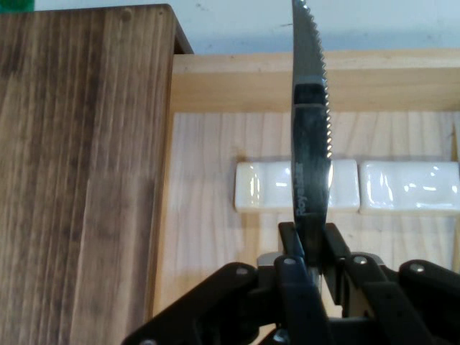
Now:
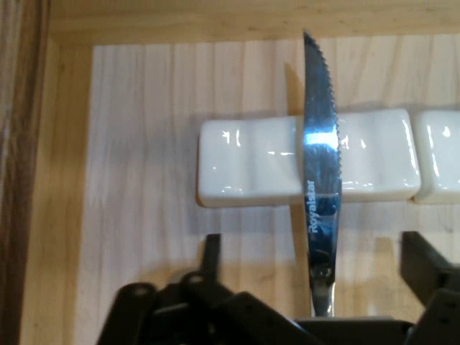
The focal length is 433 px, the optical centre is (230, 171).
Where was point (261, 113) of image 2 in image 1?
[272, 157]
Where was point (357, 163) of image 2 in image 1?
hidden
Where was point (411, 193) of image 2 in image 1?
[356, 208]
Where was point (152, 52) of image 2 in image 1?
[208, 118]
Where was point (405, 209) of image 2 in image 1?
[354, 217]
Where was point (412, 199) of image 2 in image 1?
[358, 212]
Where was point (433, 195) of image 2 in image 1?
[368, 210]
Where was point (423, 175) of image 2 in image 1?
[362, 198]
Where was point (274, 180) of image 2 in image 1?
[278, 198]
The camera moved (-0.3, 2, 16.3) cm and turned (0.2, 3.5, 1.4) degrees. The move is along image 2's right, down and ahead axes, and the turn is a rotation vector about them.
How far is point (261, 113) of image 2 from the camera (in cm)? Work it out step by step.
Match in image 1: (272, 157)
Lens distortion: small
Without the rotation = (272, 157) rotated by (-0.2, -3.5, -1.4) degrees = (245, 158)
Disparity in y = 158 − 113 = 45 px
Pixels from centre = 158 − 171 = -13 px
Depth = (focal length × move down − pixels from centre × move ahead) ÷ disparity = (433 × 2 − (-13) × 16.3) ÷ 45 = (866 − (-211.9)) ÷ 45 = 1077.9 ÷ 45 = 24.0 cm
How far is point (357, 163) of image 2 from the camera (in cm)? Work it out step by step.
Match in image 1: hidden, so can't triangulate
Estimated depth ≈ 21.0 cm
